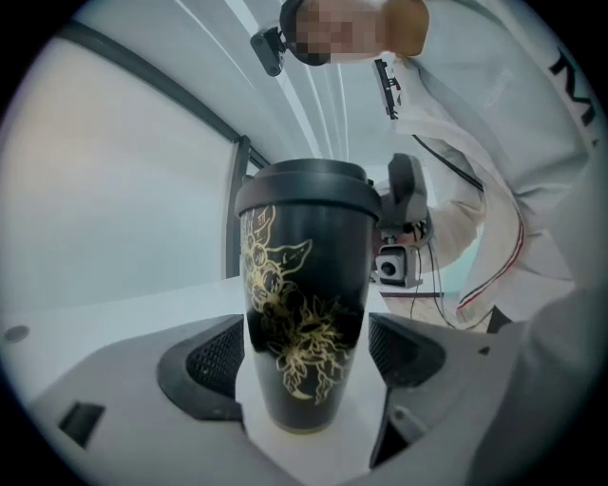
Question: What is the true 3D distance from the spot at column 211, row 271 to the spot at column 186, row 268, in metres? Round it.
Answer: A string stretched from the spot at column 211, row 271 to the spot at column 186, row 268 would measure 0.18 metres.

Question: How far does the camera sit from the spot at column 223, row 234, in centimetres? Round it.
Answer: The spot at column 223, row 234 lies at roughly 96 centimetres from the camera.

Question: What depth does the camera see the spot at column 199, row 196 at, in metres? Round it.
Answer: From the lens, the spot at column 199, row 196 is about 0.76 metres away.

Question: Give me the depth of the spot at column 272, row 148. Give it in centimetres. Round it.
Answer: Measured from the camera, the spot at column 272, row 148 is 121 centimetres away.

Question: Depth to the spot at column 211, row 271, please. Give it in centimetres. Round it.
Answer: From the lens, the spot at column 211, row 271 is about 86 centimetres away.

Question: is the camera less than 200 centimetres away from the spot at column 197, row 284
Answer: yes

